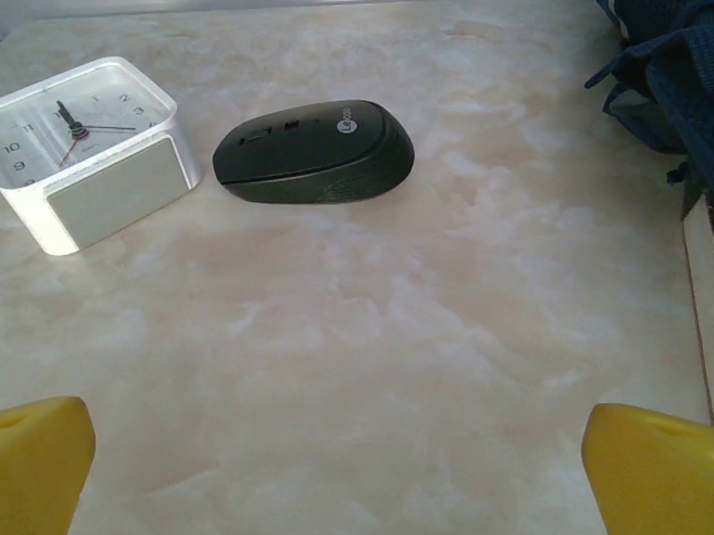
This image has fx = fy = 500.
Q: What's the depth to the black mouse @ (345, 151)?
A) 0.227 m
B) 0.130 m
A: A)
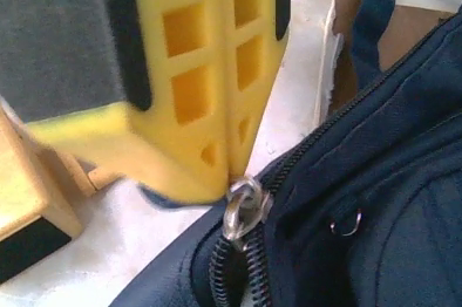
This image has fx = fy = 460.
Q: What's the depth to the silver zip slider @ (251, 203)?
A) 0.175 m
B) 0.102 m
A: B)
